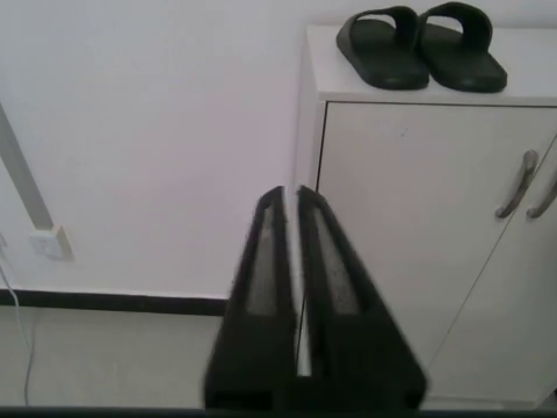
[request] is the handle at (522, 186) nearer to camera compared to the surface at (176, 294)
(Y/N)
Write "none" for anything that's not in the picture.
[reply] Y.
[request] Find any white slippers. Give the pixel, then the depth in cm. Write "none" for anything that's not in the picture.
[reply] none
